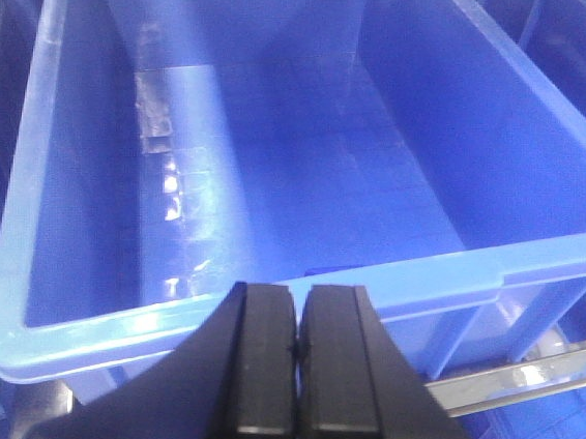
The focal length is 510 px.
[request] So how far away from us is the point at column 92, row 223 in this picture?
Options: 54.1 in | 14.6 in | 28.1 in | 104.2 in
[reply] 14.6 in
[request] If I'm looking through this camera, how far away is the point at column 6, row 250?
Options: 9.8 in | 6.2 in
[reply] 9.8 in
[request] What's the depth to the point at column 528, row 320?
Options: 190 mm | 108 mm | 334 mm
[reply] 334 mm
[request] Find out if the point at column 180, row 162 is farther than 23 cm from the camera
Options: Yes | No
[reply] Yes
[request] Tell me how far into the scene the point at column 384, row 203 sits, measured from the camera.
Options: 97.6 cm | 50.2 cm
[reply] 50.2 cm
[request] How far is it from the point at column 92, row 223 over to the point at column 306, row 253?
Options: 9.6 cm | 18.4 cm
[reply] 18.4 cm
